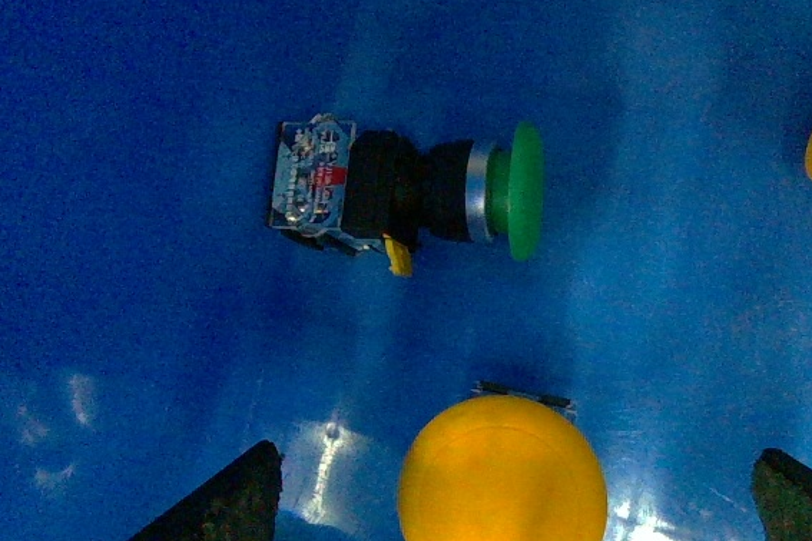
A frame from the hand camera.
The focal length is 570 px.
Up or down relative to the camera picture to get the arm pointing at the green button near <431, 185>? Reply in plain English.
Should be up.
Quick one: lateral offset from the jaws to the green button near <431, 185>? Reply in plain English.
About 0.015 metres left.
What distance is the green button near <431, 185> from the camera at? Reply in plain English.
It's 0.150 metres away.
